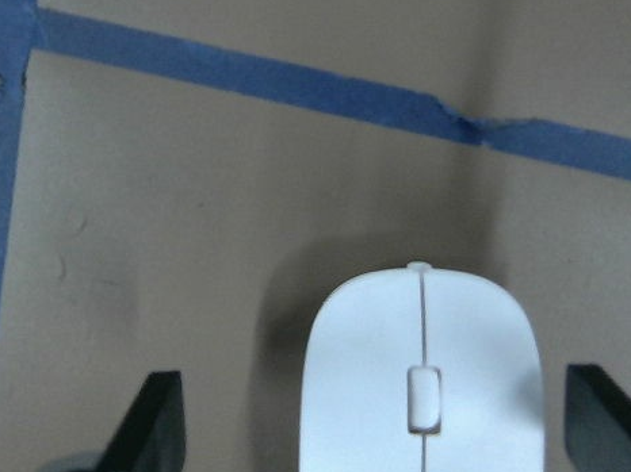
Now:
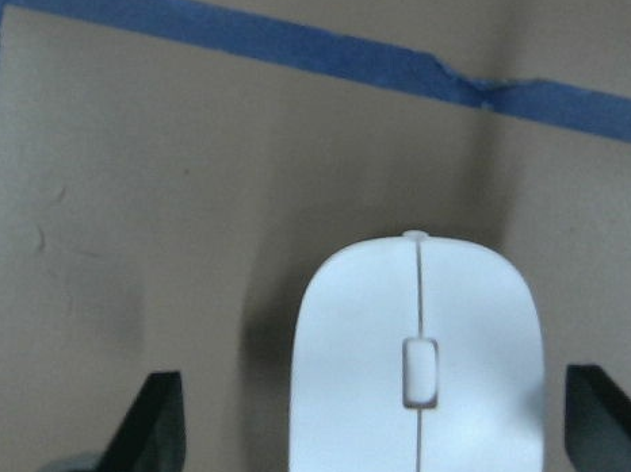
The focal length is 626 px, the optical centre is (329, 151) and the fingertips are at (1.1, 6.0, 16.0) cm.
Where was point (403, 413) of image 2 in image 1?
[408, 438]
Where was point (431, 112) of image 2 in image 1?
[433, 150]
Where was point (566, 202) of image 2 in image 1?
[564, 235]
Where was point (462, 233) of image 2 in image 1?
[462, 264]
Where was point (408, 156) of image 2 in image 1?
[411, 190]
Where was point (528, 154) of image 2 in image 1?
[526, 190]
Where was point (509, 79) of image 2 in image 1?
[507, 118]
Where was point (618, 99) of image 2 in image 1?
[611, 138]
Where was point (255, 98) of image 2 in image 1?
[266, 136]
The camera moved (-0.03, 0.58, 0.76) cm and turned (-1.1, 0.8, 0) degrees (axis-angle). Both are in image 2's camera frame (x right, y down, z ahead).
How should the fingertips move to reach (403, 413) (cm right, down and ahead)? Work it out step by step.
In image 1: (408, 438)
Lens distortion: small, but there's too little parallax to triangulate reliably
Depth ≈ 13.2 cm
Right of the camera = (x - centre x) × depth / focal length = (403 - 329) × 13.2 / 626 = 1.6 cm
Down from the camera = (y - centre y) × depth / focal length = (413 - 151) × 13.2 / 626 = 5.5 cm
From the fingertips = (right, down, depth) - fingertips = (1.6, 5.5, 13.2) - (1.1, 6.0, 16.0) = (0.5, -0.5, -2.8) cm
If I closed now, would that point be between the fingertips? maybe
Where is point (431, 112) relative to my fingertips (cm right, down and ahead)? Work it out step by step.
In image 1: (433, 150)
Lens distortion: small
Without the rotation = (433, 150) rotated by (1.1, -0.8, 0) degrees = (424, 138)
Shift in y = 138 - 112 = 26 px
Pixels from centre = 138 - 151 = -13 px
Depth = (focal length × move down - pixels from centre × move ahead) / shift = (626 × 0.58 - (-13) × 0.76) / 26 = (363.08 - (-9.88)) / 26 = 372.96 / 26 = 14.3 cm
Right of the camera = (x - centre x) × depth / focal length = (431 - 329) × 14.3 / 626 = 2.3 cm
Down from the camera = (y - centre y) × depth / focal length = (112 - 151) × 14.3 / 626 = -0.9 cm
From the fingertips = (right, down, depth) - fingertips = (2.3, -0.9, 14.3) - (1.1, 6.0, 16.0) = (1.2, -6.9, -1.7) cm
If I closed now, would that point be between the fingertips? no
